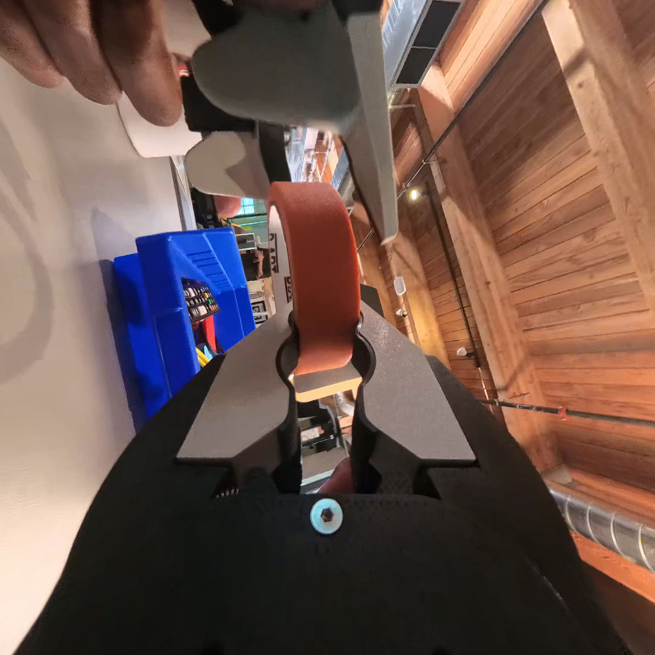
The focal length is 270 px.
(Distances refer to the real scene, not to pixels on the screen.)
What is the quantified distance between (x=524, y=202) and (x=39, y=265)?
316.0cm

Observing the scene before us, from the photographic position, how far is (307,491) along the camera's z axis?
8.641ft

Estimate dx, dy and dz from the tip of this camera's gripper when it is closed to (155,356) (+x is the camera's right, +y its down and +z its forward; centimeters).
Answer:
(-14.1, 3.9, 7.3)

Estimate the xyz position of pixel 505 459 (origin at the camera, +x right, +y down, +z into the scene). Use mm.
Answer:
(42, 31, 64)

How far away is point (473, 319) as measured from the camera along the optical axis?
330.5cm

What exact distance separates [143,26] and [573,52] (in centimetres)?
261.7

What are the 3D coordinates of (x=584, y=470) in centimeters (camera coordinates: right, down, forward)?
(224.4, 124.5, 239.6)

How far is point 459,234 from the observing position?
108.43 inches

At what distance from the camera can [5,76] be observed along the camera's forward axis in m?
0.154

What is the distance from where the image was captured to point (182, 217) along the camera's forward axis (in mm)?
574

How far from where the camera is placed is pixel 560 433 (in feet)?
8.318

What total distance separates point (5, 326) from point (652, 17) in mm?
3001

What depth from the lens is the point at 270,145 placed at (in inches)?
6.35

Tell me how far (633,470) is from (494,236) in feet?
7.251

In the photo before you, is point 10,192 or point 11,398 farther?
point 10,192

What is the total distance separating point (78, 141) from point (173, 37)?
0.591ft

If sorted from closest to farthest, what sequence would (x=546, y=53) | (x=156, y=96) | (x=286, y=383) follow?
(x=286, y=383)
(x=156, y=96)
(x=546, y=53)

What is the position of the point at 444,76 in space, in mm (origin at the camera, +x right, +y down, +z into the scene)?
(1263, -2711, 2969)

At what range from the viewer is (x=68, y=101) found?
0.713 feet

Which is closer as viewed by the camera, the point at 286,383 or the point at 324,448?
the point at 286,383

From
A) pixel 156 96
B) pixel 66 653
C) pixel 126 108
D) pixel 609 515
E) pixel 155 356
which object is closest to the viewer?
pixel 66 653

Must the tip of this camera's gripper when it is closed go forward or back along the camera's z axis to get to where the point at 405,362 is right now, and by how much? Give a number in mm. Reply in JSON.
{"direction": "back", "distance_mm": 60}

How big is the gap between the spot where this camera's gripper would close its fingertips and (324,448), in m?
1.833

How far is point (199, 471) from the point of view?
0.061m

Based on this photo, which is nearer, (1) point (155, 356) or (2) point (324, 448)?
(1) point (155, 356)

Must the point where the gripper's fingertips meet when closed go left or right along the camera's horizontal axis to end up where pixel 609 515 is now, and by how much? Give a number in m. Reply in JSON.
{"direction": "right", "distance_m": 1.625}
